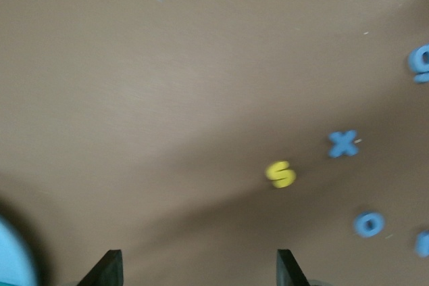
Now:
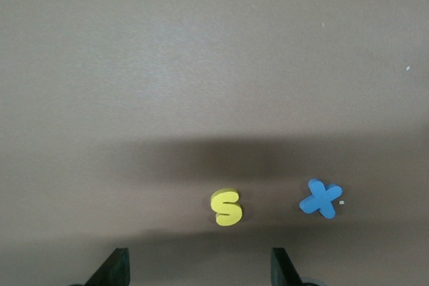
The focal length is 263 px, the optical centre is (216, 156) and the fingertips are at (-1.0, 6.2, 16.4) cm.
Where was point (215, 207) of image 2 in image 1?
[270, 176]
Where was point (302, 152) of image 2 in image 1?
[316, 117]
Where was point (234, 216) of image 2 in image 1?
[289, 178]
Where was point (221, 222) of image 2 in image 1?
[280, 185]
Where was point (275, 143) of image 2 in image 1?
[295, 118]
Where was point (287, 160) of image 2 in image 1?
[308, 127]
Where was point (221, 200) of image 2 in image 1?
[274, 170]
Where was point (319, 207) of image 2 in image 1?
[343, 150]
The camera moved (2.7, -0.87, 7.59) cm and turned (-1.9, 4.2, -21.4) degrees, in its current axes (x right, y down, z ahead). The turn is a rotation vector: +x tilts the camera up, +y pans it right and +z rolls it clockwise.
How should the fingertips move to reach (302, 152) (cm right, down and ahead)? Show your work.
Same point in image 1: (316, 117)
Lens distortion: small
With the camera's turn undone = (316, 117) rotated by (1.9, -4.2, 21.4) degrees = (304, 144)
Shift in y = 144 − 152 = -8 px, too small to triangulate
Depth ≈ 18.1 cm
Right of the camera = (x − centre x) × depth / focal length = (302 − 216) × 18.1 / 263 = 5.9 cm
Down from the camera = (y − centre y) × depth / focal length = (152 − 156) × 18.1 / 263 = -0.3 cm
Offset = (right, down, depth) − fingertips = (5.9, -0.3, 18.1) − (-1.0, 6.2, 16.4) = (6.9, -6.5, 1.7) cm
Would the fingertips close on that exact spot? no
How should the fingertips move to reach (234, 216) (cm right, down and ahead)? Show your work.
Same point in image 1: (289, 178)
Lens distortion: small
With the camera's turn undone = (289, 178) rotated by (1.9, -4.2, 21.4) degrees = (258, 190)
Shift in y = 190 − 216 = -26 px
Pixels from centre = 190 − 156 = 34 px
Depth = (focal length × move down − pixels from centre × move ahead) / shift = (263 × (-0.87) − 34 × 7.59) / (-26) = (-228.81 − 258.06) / (-26) = -486.87 / (-26) = 18.7 cm
Right of the camera = (x − centre x) × depth / focal length = (234 − 216) × 18.7 / 263 = 1.3 cm
Down from the camera = (y − centre y) × depth / focal length = (216 − 156) × 18.7 / 263 = 4.3 cm
Offset = (right, down, depth) − fingertips = (1.3, 4.3, 18.7) − (-1.0, 6.2, 16.4) = (2.3, -1.9, 2.3) cm
Would the fingertips close on that exact spot? no
